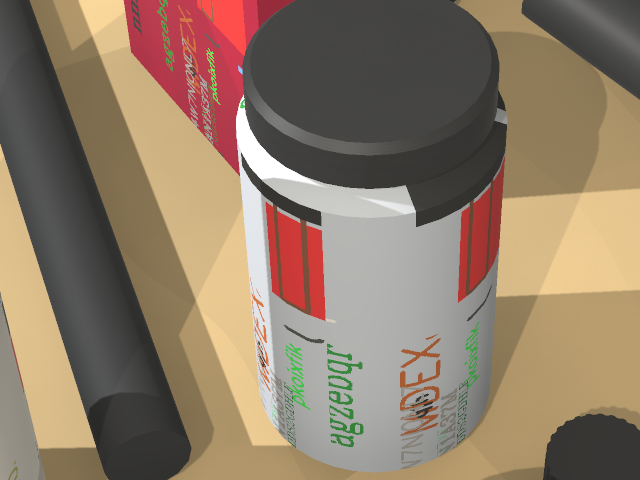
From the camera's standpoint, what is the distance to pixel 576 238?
0.562 meters

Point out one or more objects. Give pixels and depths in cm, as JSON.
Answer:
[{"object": "jar", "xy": [372, 225], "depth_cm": 42.2}]

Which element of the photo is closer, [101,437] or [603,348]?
[101,437]

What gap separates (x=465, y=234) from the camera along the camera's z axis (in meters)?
0.437

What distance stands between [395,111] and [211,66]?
15.8 cm

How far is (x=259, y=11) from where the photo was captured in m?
0.511

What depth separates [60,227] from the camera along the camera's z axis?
53.7 cm

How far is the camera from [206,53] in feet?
1.843

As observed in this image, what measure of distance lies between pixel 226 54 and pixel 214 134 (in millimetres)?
47

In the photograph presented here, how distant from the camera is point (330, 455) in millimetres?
494

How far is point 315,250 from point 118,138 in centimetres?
18.2

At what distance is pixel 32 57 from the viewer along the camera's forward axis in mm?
592

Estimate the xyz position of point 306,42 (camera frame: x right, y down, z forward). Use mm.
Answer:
(-3, -48, 433)

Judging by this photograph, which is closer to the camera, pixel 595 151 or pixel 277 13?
pixel 277 13

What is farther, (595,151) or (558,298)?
(595,151)

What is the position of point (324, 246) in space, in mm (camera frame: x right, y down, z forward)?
(1, 2, 431)

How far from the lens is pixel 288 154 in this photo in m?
0.419

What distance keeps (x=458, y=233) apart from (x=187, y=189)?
16.7cm
